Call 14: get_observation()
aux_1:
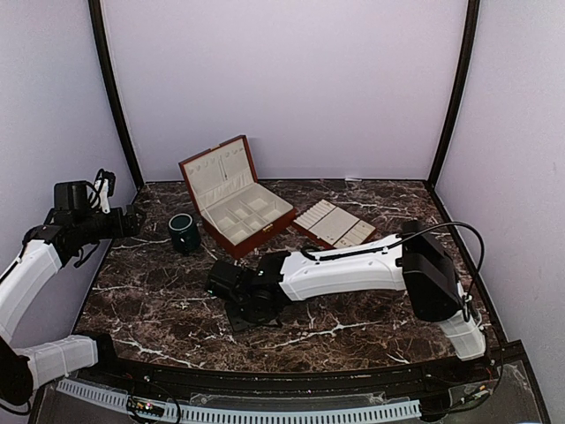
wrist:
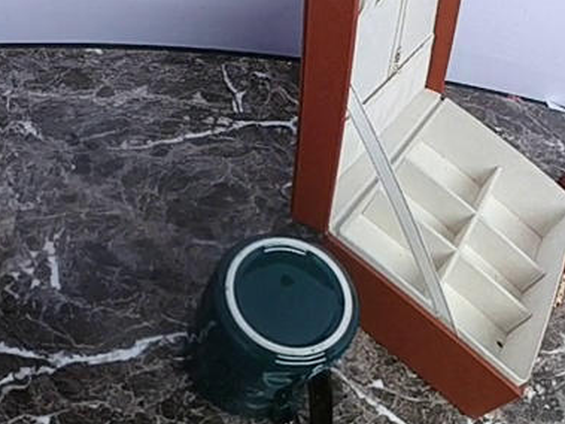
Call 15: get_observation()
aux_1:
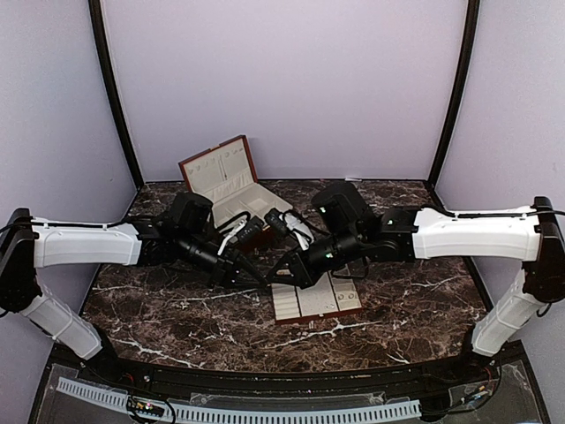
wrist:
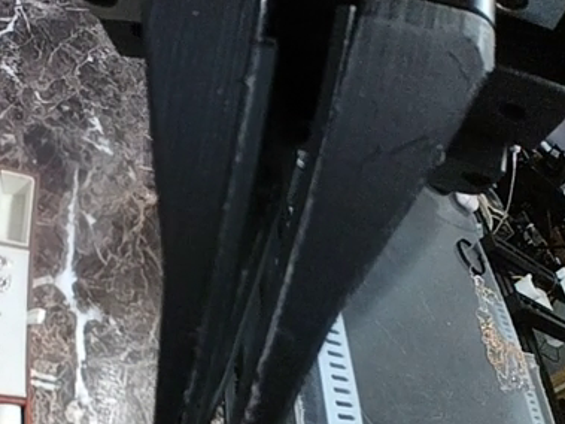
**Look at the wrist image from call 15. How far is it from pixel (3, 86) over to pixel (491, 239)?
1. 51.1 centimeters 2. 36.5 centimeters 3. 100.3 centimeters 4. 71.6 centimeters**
4

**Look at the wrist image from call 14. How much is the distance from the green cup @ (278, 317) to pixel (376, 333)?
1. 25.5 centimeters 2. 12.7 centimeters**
2

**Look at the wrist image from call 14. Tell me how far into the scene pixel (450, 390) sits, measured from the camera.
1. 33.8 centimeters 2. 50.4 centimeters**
1

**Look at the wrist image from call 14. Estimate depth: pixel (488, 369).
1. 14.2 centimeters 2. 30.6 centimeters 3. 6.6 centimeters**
2

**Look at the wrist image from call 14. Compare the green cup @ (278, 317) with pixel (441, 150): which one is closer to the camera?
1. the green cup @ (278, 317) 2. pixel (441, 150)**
1

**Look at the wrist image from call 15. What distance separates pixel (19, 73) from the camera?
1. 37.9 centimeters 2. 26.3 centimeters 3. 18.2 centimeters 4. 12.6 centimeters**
1

